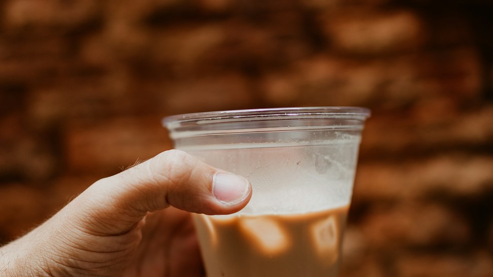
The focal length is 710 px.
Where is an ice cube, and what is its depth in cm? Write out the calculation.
Pixel: (265, 234)
Edge pixels: (239, 217), (287, 249)
Size in the image = √((287 − 239)² + (249 − 217)²) = 58 px
Physical size ≈ 2.5 cm
Depth = focal length × physical size / size in the image = 710 × 2.5 / 58 = 30.6 cm
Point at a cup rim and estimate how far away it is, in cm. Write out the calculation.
Pixel: (268, 117)
Edge pixels: (161, 120), (368, 114)
Size in the image = √((368 − 161)² + (120 − 114)²) = 207 px
Physical size ≈ 8.9 cm
Depth = focal length × physical size / size in the image = 710 × 8.9 / 207 = 30.5 cm
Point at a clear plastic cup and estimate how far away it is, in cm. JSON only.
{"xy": [278, 214], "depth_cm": 30.6}
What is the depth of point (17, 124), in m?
0.477
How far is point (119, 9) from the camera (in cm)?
46.6
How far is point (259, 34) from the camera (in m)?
0.465
